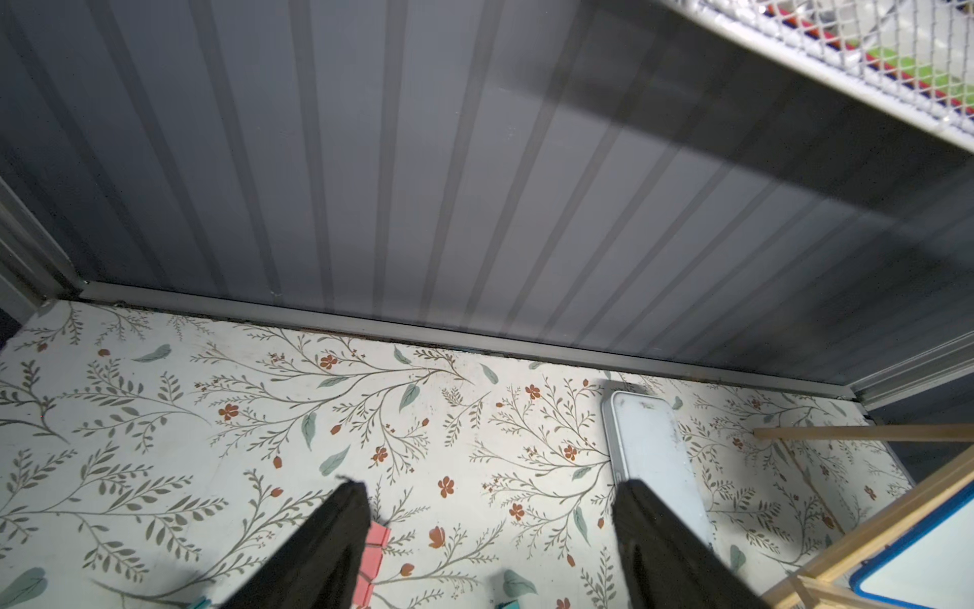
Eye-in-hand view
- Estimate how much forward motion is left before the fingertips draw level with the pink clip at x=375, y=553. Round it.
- That'd be 4 inches.
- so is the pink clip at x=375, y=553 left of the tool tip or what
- yes
